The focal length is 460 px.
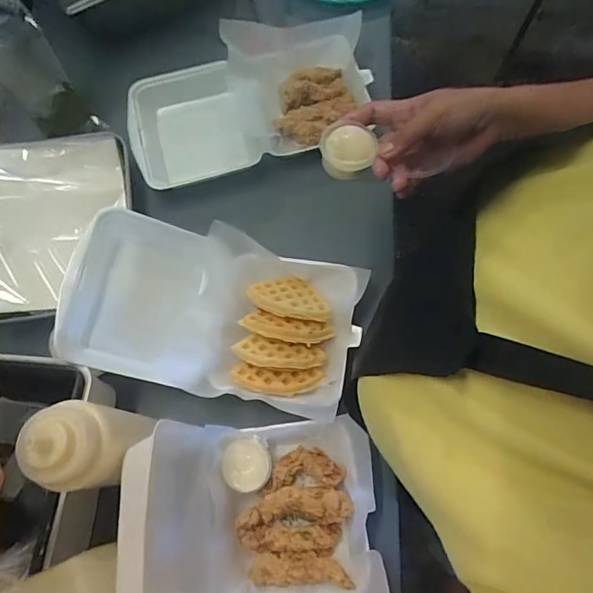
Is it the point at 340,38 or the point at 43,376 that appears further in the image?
the point at 340,38

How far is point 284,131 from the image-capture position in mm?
672

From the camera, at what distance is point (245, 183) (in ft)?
2.177

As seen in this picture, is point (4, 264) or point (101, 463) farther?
point (4, 264)

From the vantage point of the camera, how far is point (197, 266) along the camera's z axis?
58.9cm

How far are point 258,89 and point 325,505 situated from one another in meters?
0.596

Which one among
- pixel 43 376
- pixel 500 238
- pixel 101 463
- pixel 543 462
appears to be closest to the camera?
pixel 543 462

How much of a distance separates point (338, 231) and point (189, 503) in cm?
37.4

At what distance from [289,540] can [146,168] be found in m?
0.509

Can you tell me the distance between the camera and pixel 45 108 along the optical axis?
0.644 meters

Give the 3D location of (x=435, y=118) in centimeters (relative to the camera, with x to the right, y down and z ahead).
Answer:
(12.6, -16.1, 42.6)

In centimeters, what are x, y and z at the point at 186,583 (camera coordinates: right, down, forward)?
(-11.2, 29.1, 46.5)

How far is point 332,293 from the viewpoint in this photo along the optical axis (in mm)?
614

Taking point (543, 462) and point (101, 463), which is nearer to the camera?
point (543, 462)

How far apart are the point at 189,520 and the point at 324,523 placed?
5.81 inches

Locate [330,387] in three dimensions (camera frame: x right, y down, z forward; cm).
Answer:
(4.1, 10.9, 55.4)

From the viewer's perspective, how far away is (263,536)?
1.648 ft

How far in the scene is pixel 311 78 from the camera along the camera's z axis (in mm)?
686

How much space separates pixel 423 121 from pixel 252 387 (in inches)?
13.34

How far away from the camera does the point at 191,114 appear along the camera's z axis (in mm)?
718

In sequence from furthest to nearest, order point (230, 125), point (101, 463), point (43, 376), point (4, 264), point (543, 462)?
point (230, 125)
point (4, 264)
point (43, 376)
point (101, 463)
point (543, 462)

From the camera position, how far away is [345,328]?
572 mm

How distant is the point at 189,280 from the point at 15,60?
0.339 metres
